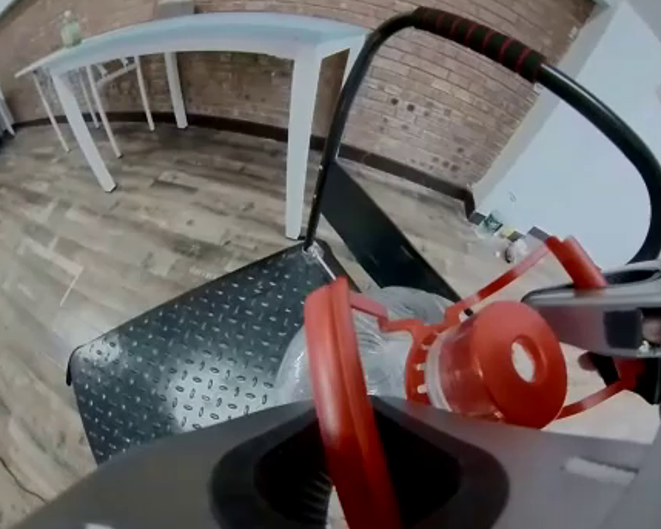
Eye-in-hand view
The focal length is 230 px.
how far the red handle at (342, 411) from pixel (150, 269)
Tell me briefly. roughly 1037 mm
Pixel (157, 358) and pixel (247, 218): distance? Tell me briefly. About 692 mm, straight-line.
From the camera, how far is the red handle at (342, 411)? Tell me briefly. It's 68 mm away.
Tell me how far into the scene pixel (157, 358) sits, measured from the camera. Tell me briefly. 503 mm from the camera.
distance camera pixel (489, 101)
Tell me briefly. Estimated at 916 mm.
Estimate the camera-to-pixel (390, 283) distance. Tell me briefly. Somewhere near 427 mm.
